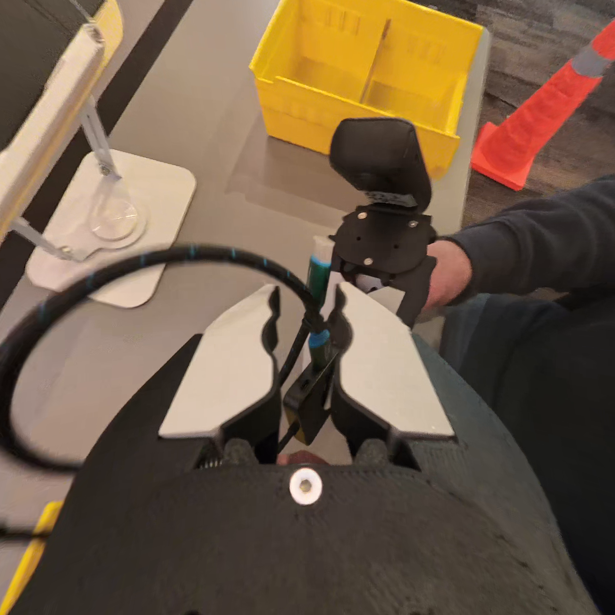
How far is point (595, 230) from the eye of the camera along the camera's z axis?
0.839 ft

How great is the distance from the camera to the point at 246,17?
481 mm

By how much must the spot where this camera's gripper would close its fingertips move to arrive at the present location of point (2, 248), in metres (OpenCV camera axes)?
(-0.416, -0.070, 0.209)

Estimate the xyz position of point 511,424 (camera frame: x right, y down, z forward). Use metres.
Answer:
(0.242, 0.139, 0.306)

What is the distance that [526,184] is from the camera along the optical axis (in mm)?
1310

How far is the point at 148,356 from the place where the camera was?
33.6 centimetres

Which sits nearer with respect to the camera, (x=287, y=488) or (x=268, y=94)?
(x=287, y=488)

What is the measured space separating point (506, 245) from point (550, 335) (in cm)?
15.7

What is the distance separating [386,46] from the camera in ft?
1.378

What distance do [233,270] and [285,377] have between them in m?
0.238

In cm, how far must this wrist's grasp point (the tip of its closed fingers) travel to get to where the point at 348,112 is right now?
31.7

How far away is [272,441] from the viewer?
0.312 meters

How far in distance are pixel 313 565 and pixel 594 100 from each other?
2500 mm

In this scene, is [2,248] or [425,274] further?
[2,248]

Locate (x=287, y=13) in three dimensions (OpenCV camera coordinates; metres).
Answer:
(-0.029, -0.420, 0.369)

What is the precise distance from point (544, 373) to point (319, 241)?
11.83 inches

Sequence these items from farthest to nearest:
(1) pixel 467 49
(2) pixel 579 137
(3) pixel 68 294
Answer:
1. (2) pixel 579 137
2. (1) pixel 467 49
3. (3) pixel 68 294

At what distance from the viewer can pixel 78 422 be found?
31.3 centimetres

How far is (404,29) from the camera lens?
397mm

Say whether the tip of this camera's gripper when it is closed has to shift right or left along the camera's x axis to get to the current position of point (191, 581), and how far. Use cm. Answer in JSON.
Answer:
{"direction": "left", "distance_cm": 1.8}

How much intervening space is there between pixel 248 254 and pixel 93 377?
1.148ft

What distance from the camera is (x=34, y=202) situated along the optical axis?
1.215 ft

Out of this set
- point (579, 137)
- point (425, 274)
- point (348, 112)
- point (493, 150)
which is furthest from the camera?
point (579, 137)

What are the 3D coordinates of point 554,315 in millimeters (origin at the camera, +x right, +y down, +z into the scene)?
(358, 11, 373)

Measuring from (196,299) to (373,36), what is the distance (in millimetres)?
497

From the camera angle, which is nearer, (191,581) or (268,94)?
(191,581)

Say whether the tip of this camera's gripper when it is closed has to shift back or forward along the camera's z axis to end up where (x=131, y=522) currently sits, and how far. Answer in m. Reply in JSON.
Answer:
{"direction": "back", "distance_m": 0.098}
